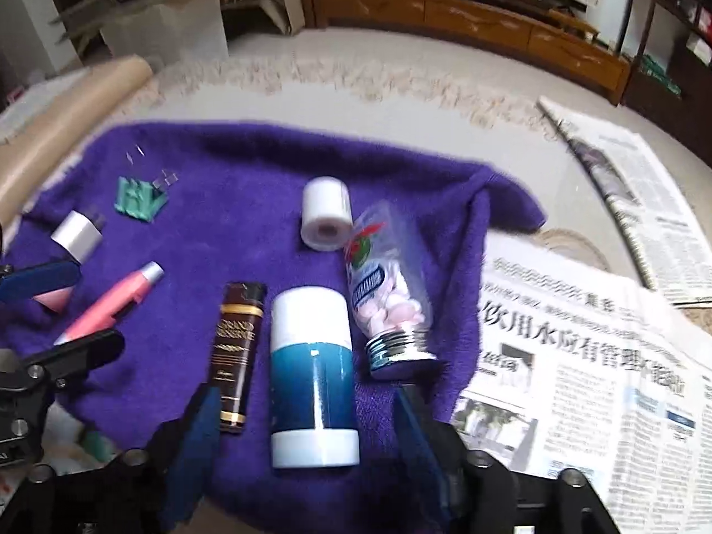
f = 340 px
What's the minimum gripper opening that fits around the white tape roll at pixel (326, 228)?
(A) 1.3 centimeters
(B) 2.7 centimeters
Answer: (B) 2.7 centimeters
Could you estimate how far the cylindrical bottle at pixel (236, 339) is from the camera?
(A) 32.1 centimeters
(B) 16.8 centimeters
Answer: (B) 16.8 centimeters
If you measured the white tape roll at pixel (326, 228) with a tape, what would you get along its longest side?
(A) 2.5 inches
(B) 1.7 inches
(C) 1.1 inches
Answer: (B) 1.7 inches
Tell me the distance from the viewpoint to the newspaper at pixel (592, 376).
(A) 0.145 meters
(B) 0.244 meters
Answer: (A) 0.145 meters
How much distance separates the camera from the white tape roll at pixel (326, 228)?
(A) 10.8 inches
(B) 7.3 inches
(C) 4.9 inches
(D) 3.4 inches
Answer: (B) 7.3 inches
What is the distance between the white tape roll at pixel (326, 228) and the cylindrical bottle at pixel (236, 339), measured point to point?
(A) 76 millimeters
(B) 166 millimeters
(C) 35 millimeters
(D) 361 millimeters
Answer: (A) 76 millimeters
